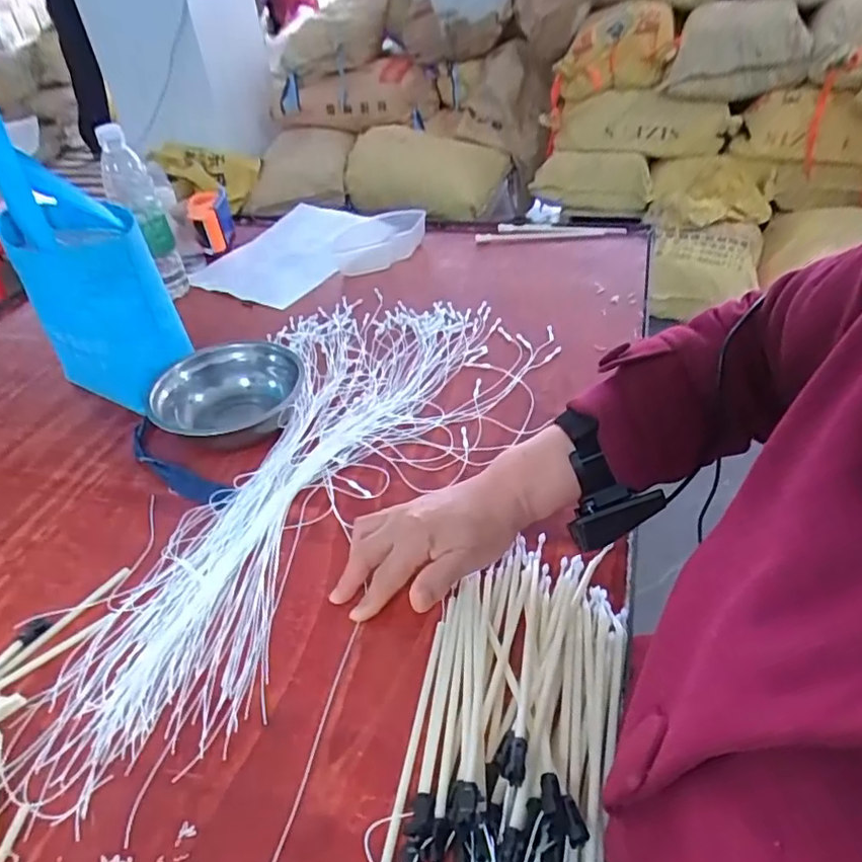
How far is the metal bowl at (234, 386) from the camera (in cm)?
64.0
